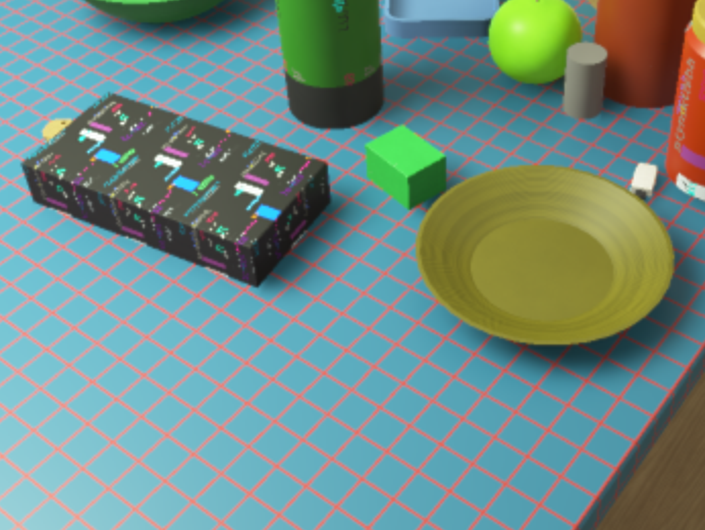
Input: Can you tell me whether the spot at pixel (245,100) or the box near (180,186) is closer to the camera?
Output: box near (180,186)
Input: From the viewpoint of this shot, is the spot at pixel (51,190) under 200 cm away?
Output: Yep
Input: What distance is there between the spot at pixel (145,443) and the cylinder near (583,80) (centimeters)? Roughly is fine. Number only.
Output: 41
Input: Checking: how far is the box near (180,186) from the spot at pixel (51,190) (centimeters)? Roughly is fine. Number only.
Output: 10
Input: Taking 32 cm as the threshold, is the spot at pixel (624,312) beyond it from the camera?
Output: Yep
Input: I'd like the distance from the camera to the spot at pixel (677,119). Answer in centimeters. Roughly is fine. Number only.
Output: 72
